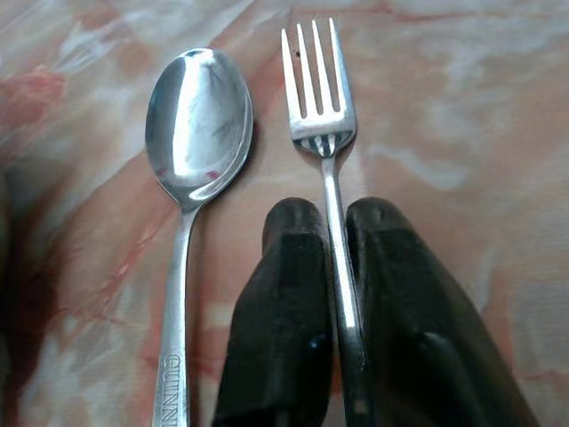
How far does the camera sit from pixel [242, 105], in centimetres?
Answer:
11.8 centimetres
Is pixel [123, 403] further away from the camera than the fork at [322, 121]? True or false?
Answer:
false
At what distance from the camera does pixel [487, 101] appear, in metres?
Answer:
0.114 metres
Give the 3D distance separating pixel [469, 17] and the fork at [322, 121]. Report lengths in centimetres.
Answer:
7.2 centimetres
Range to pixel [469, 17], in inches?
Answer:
5.2 inches
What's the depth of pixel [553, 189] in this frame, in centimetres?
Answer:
9.5 centimetres
